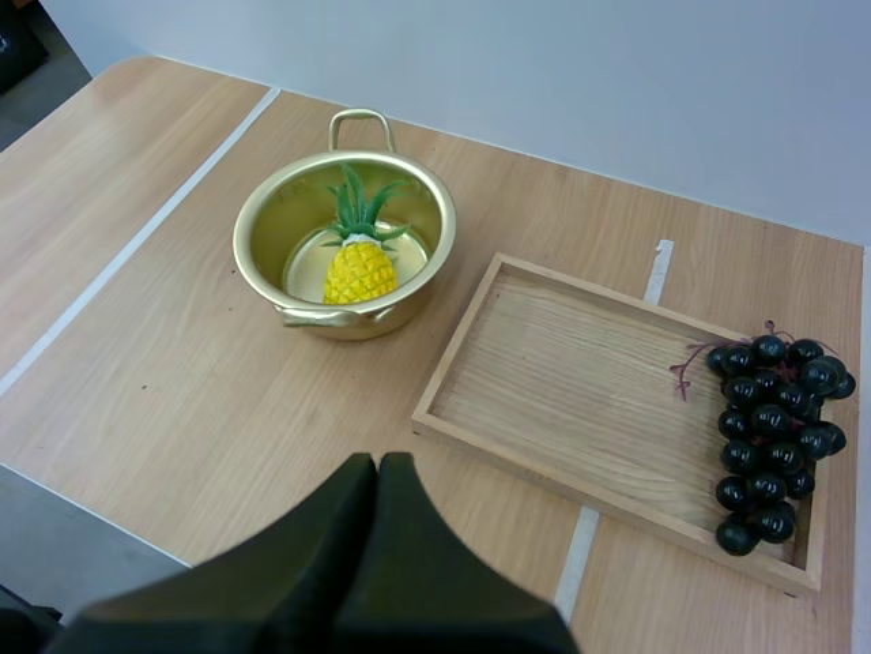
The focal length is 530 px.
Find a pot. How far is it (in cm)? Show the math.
Pixel: (282, 258)
Opposite edges: (285, 166), (416, 313)
Size in pixels = √((416 - 285)² + (313 - 166)²) = 197 px
True size ≈ 16.2 cm
Distance from the camera = focal length × true size / size in pixels = 530 × 16.2 / 197 = 43.6 cm
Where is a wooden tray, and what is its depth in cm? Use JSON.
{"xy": [551, 384], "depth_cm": 38.9}
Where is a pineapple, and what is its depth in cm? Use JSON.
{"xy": [361, 275], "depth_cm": 38.4}
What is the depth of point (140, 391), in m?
0.406
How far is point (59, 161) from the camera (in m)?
0.549
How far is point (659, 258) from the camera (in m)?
0.457
